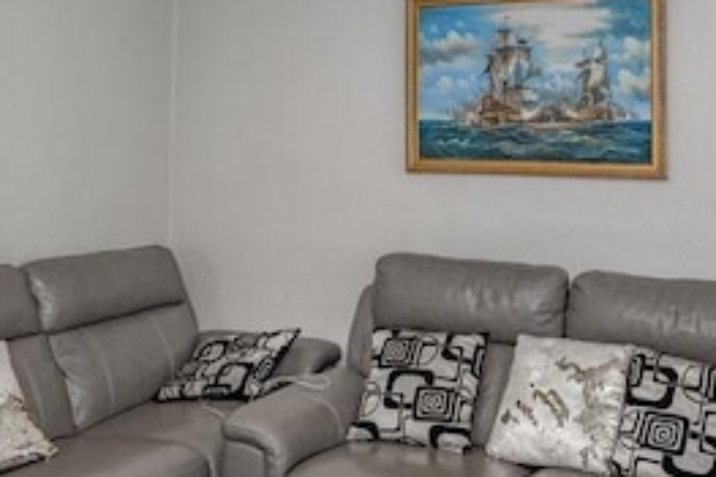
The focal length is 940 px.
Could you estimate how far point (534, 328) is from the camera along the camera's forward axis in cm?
336

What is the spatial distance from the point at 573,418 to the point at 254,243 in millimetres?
1823

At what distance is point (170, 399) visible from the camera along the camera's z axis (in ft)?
12.2

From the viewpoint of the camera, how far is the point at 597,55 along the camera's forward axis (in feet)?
11.7

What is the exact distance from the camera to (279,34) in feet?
13.8

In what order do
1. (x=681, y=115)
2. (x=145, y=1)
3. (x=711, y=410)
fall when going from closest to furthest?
(x=711, y=410)
(x=681, y=115)
(x=145, y=1)

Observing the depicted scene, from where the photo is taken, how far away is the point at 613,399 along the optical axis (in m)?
3.02

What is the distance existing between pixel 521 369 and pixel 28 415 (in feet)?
5.46

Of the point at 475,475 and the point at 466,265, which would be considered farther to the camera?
the point at 466,265

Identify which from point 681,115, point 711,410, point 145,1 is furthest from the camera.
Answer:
point 145,1

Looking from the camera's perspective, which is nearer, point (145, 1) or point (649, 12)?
point (649, 12)

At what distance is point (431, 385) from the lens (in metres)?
3.31

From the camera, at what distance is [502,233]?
3.79m

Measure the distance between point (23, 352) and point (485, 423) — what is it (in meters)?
1.67

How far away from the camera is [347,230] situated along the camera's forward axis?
4.11 m

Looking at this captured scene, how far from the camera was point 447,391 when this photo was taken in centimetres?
330

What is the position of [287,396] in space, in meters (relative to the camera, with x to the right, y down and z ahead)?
(-0.25, 0.55, 3.31)

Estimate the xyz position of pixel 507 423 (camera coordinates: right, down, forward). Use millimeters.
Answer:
(498, 614, 3126)

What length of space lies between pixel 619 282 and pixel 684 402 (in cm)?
51

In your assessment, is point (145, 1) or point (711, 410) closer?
point (711, 410)

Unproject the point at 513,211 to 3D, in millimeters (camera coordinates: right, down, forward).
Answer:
(624, -110, 3769)

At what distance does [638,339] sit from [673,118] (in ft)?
2.83

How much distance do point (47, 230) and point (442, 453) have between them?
1.88 m
